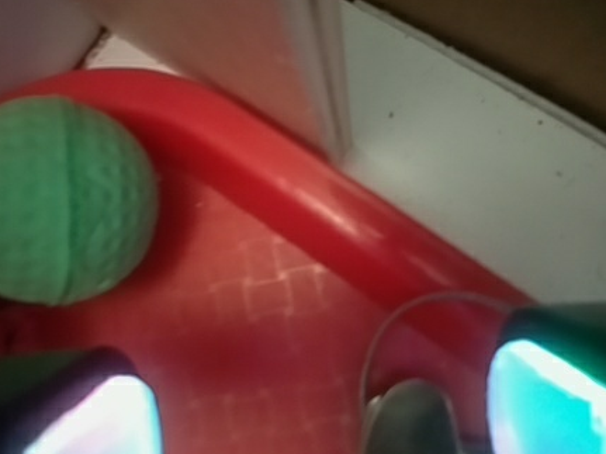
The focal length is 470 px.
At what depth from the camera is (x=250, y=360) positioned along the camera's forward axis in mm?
106

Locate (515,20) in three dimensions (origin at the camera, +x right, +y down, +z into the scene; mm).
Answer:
(44, -43, 92)

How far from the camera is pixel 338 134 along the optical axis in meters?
0.09

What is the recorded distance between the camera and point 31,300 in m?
0.09

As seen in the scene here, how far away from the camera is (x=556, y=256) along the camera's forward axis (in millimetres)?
105

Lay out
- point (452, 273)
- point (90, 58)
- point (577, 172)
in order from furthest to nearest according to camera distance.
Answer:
point (90, 58) → point (577, 172) → point (452, 273)

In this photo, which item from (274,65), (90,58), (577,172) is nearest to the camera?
(274,65)

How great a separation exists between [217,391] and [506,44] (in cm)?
10.3

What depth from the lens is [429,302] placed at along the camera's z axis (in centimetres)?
9.0

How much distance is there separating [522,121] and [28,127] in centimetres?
10.6

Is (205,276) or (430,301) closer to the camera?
(430,301)

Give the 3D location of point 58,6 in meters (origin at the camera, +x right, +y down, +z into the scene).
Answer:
(-0.061, -0.054, 0.112)

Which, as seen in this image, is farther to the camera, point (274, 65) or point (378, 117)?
point (378, 117)

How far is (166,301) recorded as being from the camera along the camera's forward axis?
0.362 feet

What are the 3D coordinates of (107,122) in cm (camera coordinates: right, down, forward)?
(-3.8, -2.0, 8.9)

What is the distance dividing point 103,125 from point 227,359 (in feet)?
0.19

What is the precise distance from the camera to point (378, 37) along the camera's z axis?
11.7cm

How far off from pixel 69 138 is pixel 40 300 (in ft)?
0.10

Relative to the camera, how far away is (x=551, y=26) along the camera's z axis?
0.09m

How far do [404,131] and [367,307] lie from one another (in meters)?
0.04

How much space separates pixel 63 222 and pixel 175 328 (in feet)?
0.13

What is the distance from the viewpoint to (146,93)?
0.10 meters
